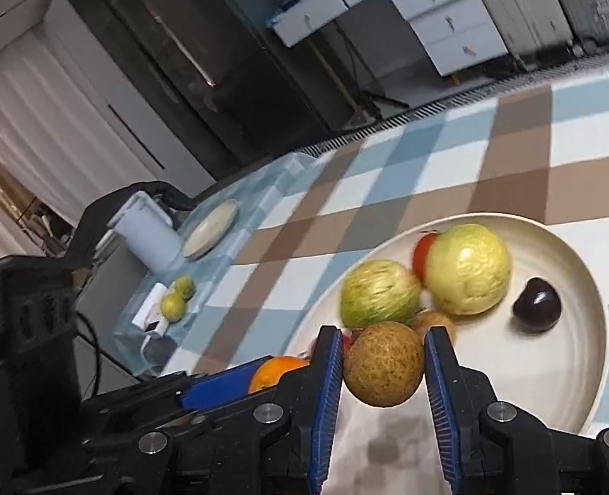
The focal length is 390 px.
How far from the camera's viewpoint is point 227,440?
0.072m

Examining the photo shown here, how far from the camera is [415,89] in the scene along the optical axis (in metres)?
2.024

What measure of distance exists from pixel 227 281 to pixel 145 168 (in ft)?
11.759

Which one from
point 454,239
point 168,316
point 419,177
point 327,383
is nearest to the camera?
point 327,383

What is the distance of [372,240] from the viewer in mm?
342

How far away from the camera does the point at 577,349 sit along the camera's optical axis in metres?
0.145

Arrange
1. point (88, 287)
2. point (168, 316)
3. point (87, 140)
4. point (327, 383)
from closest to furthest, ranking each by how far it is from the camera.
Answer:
point (327, 383)
point (168, 316)
point (88, 287)
point (87, 140)

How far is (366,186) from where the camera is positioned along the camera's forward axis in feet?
1.394

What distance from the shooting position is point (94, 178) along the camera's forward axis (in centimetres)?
328.4

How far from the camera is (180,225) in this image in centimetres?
150.3

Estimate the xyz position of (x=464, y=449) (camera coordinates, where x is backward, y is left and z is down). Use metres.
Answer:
(-0.065, -0.031, 0.041)

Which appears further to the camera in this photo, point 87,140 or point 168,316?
point 87,140

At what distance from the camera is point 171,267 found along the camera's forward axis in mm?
1142

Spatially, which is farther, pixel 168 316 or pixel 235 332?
pixel 168 316

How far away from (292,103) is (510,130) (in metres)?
2.124

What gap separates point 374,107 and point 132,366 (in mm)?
1959

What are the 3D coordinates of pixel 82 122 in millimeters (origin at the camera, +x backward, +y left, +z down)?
(-3194, 2226, -1171)

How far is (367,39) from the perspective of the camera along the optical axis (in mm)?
2197

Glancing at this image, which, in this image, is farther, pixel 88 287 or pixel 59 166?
pixel 59 166

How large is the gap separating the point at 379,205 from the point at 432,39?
1617 millimetres

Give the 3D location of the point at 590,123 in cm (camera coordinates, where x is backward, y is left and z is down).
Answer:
(-24.6, -23.4, -10.7)

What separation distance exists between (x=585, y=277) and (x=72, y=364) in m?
0.252

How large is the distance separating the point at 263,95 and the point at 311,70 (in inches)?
13.66
